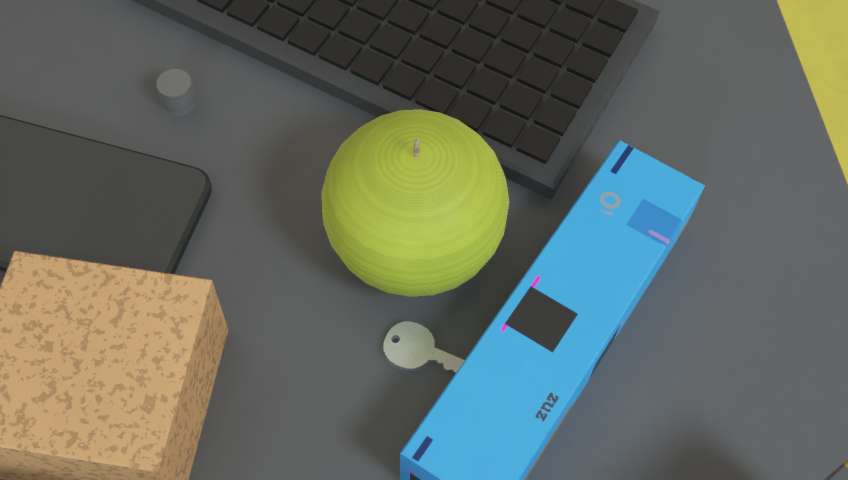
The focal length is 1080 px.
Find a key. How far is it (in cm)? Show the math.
Position in the image: (416, 349)
Opposite edges: (409, 370), (432, 337)
Apparent size = √((432 − 409)² + (370 − 337)²) = 40 px
Actual size ≈ 1.9 cm
Depth = focal length × actual size / apparent size = 1080 × 1.9 / 40 = 51.3 cm
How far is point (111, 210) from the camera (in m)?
0.515
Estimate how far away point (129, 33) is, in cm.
57.8
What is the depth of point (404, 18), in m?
0.565
